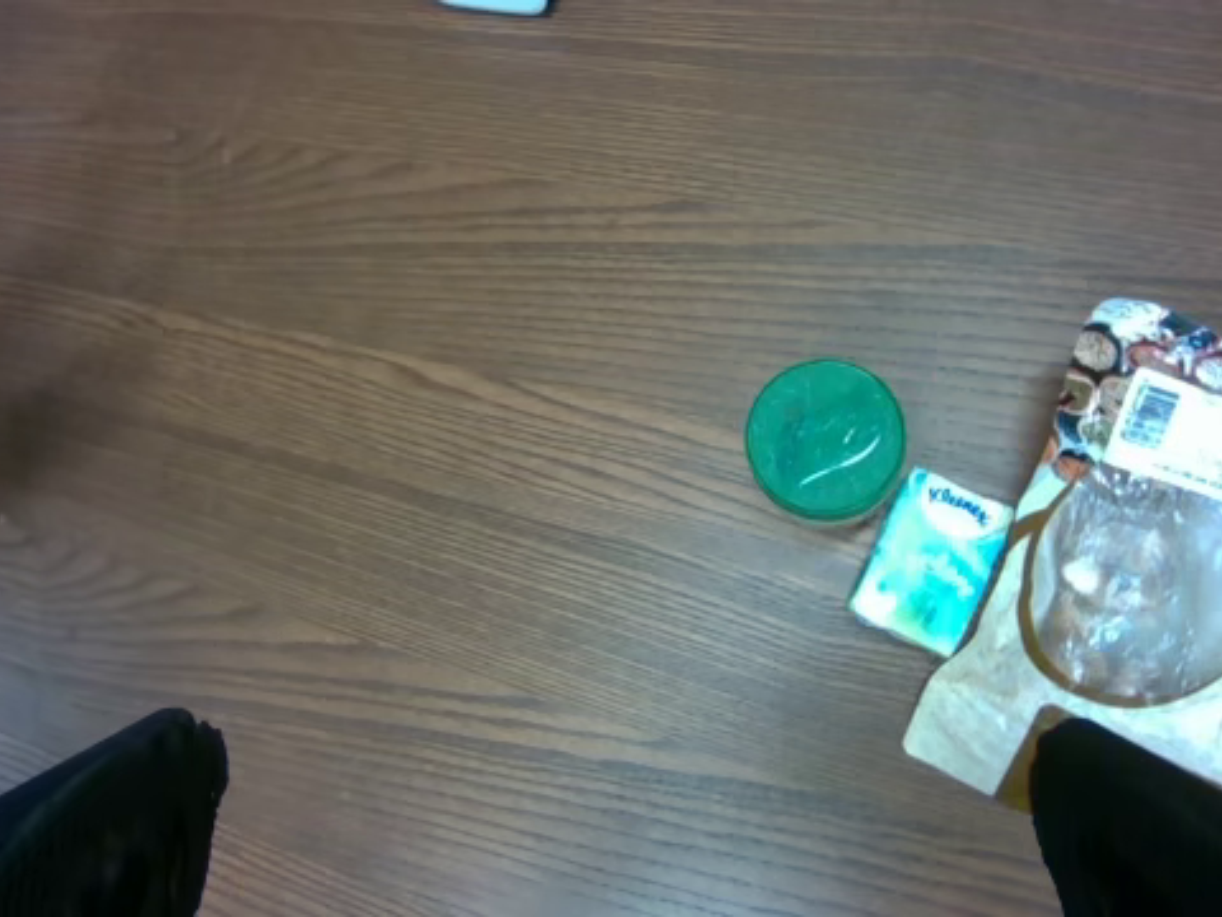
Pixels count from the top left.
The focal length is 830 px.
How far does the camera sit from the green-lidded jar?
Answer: approx. 34.1 centimeters
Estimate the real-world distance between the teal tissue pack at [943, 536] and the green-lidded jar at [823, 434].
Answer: approx. 8.4 centimeters
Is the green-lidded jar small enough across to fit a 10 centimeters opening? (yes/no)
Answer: yes
